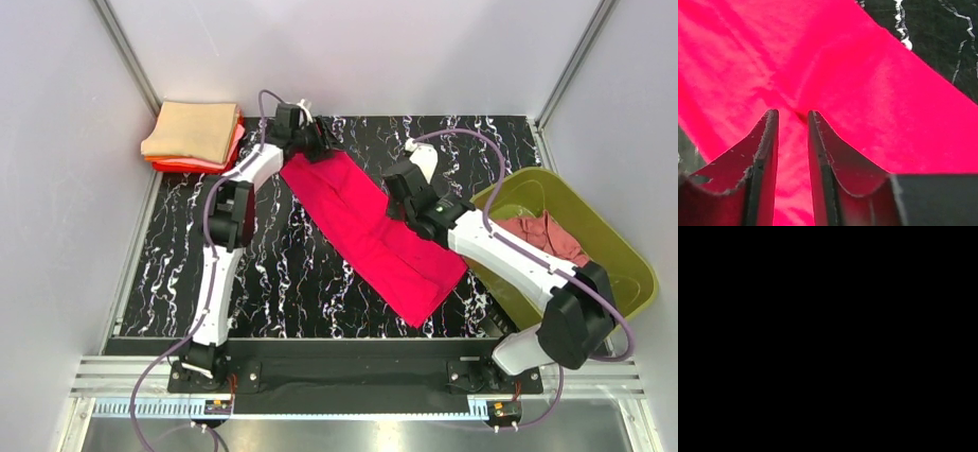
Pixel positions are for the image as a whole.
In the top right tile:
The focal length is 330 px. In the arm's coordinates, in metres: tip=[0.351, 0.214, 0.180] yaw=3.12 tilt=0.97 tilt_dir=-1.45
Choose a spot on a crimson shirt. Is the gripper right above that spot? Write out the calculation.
Crimson shirt: at (776, 22)
Spot straight below the gripper: (830, 110)
Offset right in the picture ~ -0.050 m
Offset up in the picture ~ 0.085 m
Picture right, in the arm's axes = (cos(yaw), sin(yaw)) = (cos(3.12), sin(3.12)) = (-1.000, 0.022)
Picture up, in the arm's axes = (-sin(yaw), cos(yaw)) = (-0.022, -1.000)
Move = offset right * picture right + offset up * picture up = -0.050 * (-1.000, 0.022) + 0.085 * (-0.022, -1.000) = (0.048, -0.086) m
Goal = tip + move = (0.351, 0.214) + (0.048, -0.086) = (0.399, 0.128) m
Length of the move = sqrt(0.048**2 + (-0.086)**2) = 0.098 m
Lined up (within 0.02 m)? 0.098 >= 0.02, so no
